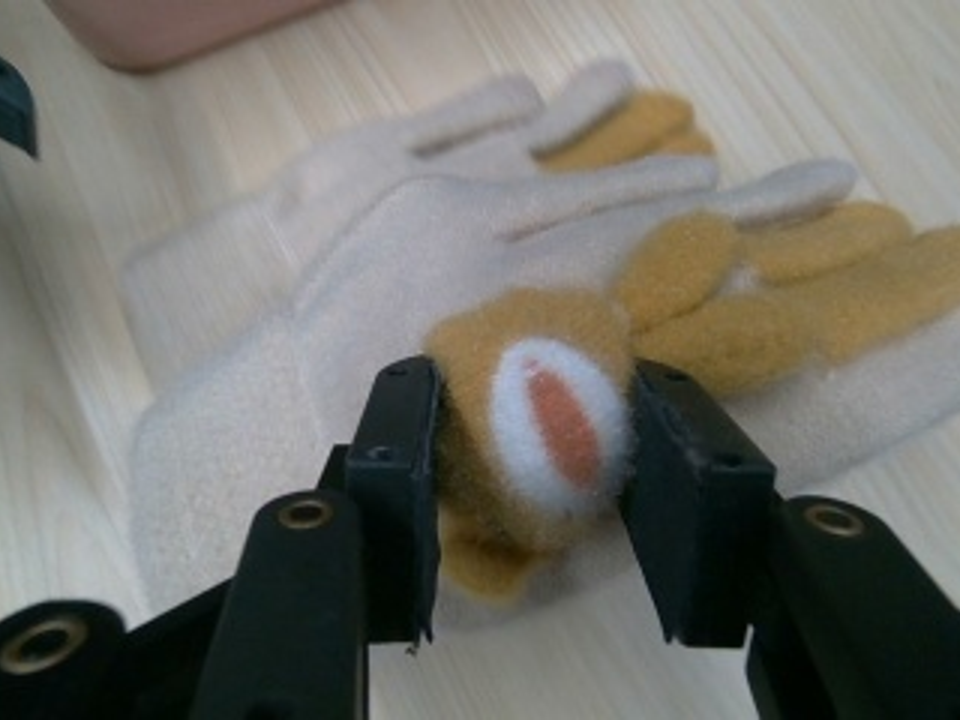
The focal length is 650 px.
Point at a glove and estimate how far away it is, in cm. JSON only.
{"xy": [481, 136], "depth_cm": 23.6}
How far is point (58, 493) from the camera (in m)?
0.20
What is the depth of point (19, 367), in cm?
21.0
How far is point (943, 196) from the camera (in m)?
0.24
